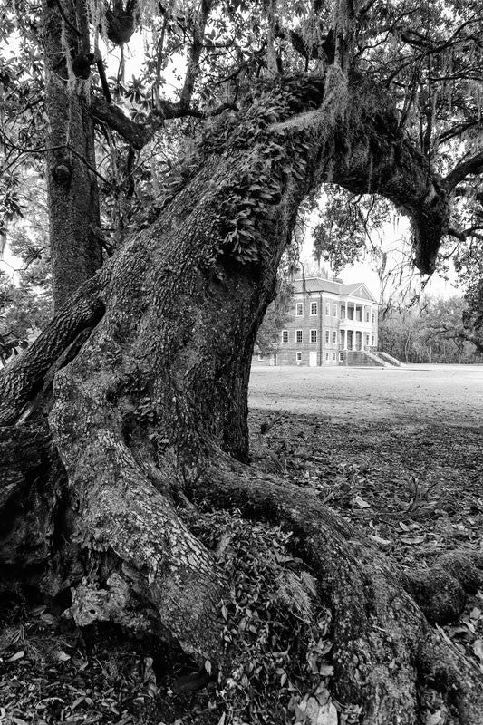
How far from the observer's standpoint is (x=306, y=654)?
1922 mm

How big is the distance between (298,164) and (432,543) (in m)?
3.64

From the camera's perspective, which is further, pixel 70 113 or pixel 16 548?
pixel 70 113

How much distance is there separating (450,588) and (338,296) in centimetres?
5289

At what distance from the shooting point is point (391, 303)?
28.6 ft

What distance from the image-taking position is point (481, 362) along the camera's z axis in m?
59.9

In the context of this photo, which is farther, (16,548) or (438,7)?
(438,7)

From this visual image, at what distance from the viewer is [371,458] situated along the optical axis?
20.0ft

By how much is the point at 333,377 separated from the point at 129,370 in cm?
2475

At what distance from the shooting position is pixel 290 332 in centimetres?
5100

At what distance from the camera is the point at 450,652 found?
78.6 inches

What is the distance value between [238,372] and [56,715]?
8.02ft

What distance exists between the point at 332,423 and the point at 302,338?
41990mm

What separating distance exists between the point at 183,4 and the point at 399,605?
7.16 meters

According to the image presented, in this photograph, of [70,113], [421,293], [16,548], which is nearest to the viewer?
[16,548]

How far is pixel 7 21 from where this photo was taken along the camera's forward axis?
21.4 ft

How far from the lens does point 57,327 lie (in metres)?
3.38

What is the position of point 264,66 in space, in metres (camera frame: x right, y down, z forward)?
(0.37, -4.80, 6.59)

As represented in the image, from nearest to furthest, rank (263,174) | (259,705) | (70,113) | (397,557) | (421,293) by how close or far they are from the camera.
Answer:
(259,705), (397,557), (263,174), (70,113), (421,293)

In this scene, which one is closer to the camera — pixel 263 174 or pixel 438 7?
pixel 263 174

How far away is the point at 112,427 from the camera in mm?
2604

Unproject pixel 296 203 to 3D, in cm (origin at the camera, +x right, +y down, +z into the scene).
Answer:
(54, -157, 400)

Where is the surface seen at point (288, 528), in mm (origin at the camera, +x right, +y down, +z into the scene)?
(286, 1010, 2465)
